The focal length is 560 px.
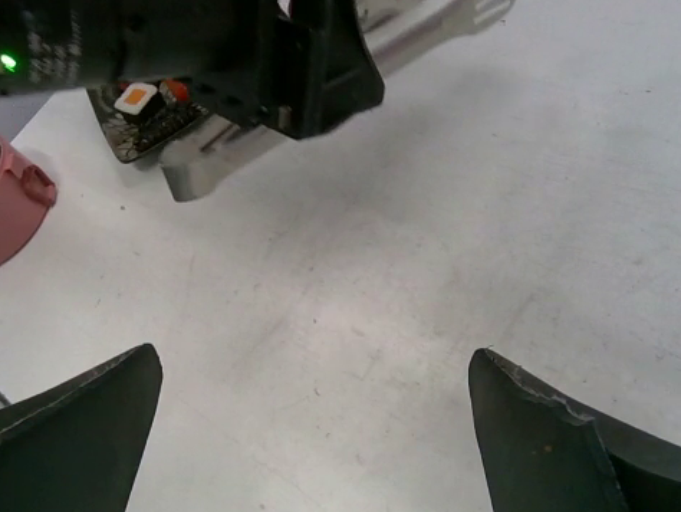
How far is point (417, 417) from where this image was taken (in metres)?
0.372

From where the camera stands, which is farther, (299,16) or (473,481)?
(473,481)

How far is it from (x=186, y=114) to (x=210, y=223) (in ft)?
0.444

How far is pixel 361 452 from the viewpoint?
0.372 meters

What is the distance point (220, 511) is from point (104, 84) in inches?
11.61

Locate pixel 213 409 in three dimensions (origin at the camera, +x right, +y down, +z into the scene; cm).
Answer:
(-9.8, 11.8, 42.6)

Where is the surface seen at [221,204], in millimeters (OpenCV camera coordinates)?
(-111, -47, 533)

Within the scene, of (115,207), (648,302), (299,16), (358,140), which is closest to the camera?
(299,16)

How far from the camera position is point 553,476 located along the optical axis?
0.093 meters

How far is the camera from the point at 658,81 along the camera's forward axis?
0.445 m

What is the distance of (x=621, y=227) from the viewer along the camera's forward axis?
393 millimetres

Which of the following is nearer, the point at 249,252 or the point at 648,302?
the point at 648,302

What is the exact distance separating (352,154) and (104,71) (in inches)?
12.55

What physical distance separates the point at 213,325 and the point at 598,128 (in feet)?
1.126

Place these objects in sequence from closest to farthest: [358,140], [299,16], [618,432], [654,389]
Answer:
[618,432]
[299,16]
[654,389]
[358,140]

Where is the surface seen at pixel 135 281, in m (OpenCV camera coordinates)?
(-0.190, 0.024, 0.521)

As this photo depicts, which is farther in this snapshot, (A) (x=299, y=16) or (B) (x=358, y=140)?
(B) (x=358, y=140)

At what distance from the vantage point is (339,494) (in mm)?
362

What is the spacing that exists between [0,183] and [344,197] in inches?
13.84

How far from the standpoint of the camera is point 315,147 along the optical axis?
0.531 meters

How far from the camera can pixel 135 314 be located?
0.500 meters

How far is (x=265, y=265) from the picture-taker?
0.480 m
